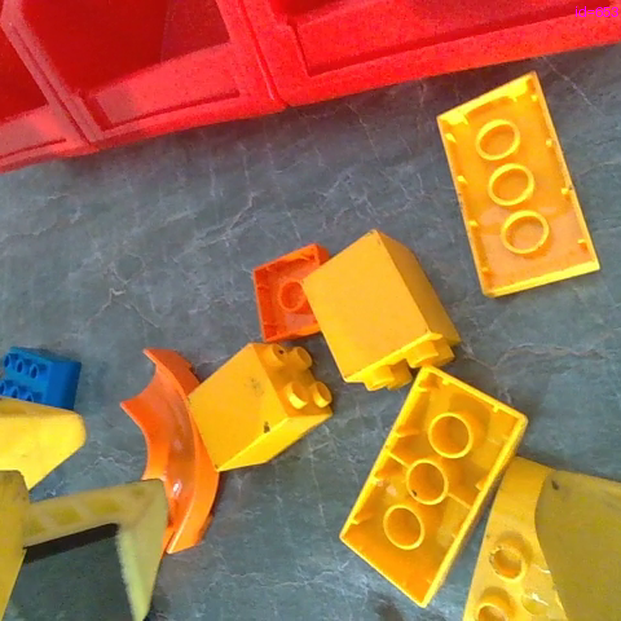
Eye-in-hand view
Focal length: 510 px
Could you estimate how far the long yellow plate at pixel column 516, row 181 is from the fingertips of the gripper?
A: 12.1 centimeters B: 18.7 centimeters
A
